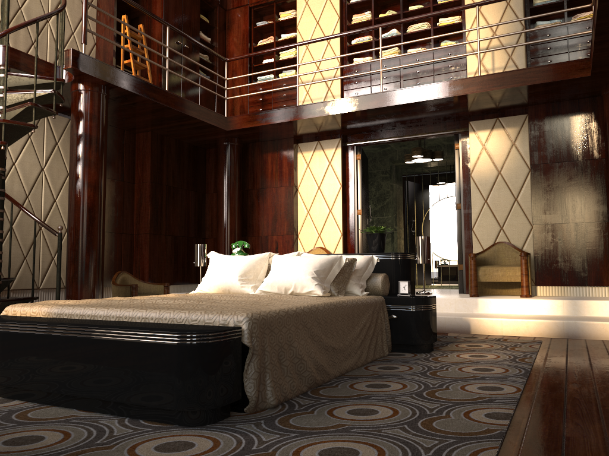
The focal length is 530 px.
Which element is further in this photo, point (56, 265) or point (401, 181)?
point (401, 181)

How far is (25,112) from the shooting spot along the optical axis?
162 inches

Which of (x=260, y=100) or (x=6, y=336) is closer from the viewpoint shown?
(x=6, y=336)

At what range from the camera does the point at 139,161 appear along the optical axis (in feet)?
20.6

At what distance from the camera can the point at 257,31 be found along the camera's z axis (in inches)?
288

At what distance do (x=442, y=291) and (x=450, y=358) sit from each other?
10.8ft

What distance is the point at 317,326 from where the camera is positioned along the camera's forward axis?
2.46m

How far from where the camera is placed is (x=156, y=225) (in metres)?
6.26

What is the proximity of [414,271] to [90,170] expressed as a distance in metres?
2.88

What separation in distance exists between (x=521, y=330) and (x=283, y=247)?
310 centimetres

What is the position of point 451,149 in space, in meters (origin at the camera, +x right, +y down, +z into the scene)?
(2.05, -1.10, 7.37)

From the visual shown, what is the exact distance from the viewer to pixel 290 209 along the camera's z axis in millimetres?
6525

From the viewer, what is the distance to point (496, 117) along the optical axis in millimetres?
5625

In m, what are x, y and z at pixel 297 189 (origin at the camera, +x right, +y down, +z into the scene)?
(-0.09, -0.49, 6.62)

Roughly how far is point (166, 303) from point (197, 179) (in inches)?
183

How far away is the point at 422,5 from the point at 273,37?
6.86ft

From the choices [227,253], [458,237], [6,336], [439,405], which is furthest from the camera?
[227,253]

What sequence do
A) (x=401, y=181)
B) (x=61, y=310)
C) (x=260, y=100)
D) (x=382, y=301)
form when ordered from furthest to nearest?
(x=401, y=181) → (x=260, y=100) → (x=382, y=301) → (x=61, y=310)

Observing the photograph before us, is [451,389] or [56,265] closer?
[451,389]

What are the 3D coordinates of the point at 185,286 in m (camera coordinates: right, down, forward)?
(-1.52, 0.74, 6.70)

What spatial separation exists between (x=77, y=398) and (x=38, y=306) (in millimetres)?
691

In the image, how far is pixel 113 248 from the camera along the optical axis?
19.6ft

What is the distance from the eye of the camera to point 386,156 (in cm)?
779
